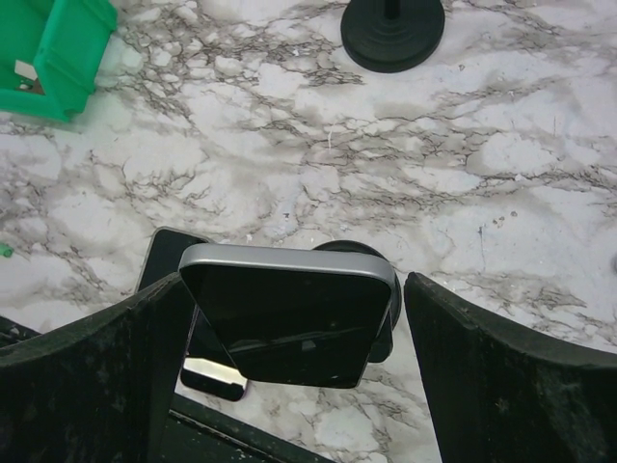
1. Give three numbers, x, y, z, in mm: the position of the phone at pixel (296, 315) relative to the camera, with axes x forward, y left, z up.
(140, 6, -30)
